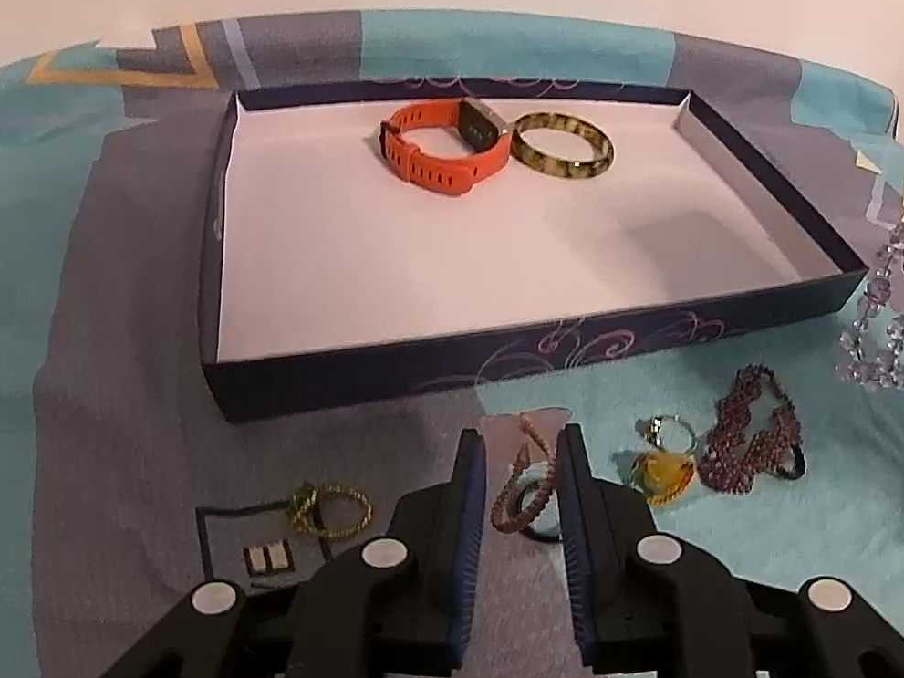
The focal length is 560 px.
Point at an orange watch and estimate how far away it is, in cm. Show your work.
Pixel: (483, 130)
Endpoints: (382, 153), (511, 141)
Size in the image = √((511 - 382)² + (153 - 141)²) = 130 px
Actual size ≈ 6.5 cm
Distance = focal length · actual size / size in the image = 560 · 6.5 / 130 = 28.0 cm
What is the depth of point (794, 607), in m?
0.066
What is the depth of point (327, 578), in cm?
7.1
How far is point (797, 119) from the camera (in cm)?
51.5
